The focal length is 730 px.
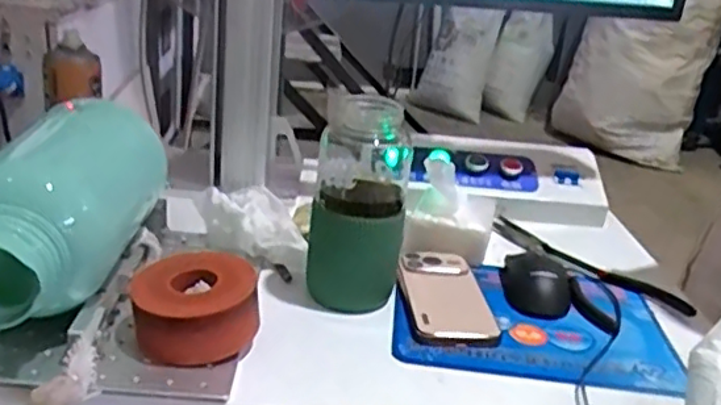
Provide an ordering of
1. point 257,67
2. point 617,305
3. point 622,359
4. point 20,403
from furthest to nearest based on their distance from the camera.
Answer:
point 257,67 → point 617,305 → point 622,359 → point 20,403

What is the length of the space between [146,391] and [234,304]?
0.090m

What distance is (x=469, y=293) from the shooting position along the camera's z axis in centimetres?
71.2

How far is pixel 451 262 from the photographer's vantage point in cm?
75.8

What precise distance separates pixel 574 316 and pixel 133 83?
173.4 centimetres

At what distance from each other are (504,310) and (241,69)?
430 millimetres

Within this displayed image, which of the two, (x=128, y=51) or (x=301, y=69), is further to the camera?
(x=301, y=69)

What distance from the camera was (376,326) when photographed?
652 mm

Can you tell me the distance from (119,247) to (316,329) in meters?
0.181

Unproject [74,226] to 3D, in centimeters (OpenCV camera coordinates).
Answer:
(-22.4, 1.9, 57.2)

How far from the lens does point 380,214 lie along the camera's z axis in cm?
65.4

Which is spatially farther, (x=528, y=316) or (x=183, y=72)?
(x=183, y=72)

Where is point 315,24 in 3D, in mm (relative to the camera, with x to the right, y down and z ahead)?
(-142, -557, 2284)

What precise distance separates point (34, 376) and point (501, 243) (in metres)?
0.526

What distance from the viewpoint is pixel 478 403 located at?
56.5 centimetres

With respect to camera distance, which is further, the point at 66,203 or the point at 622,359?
the point at 622,359

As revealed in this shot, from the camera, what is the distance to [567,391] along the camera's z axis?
58.4 centimetres

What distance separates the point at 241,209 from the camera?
74.0cm

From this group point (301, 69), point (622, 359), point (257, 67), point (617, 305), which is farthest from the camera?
point (301, 69)

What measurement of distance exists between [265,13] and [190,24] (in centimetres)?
208.1

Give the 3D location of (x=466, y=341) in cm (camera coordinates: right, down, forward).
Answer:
(9.3, 12.2, 64.1)

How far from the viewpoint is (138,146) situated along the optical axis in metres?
0.704

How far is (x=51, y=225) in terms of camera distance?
1.795ft
